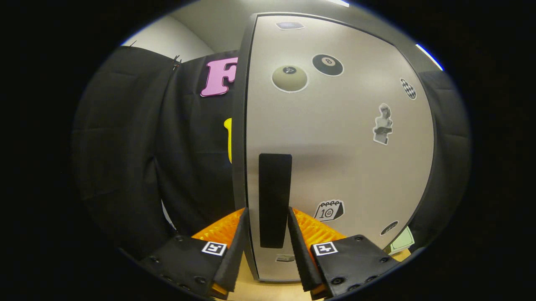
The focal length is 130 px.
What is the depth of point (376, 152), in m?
0.138
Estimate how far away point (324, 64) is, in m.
0.129
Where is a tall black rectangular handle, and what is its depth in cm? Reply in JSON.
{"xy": [274, 200], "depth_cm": 14.1}
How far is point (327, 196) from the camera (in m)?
0.150
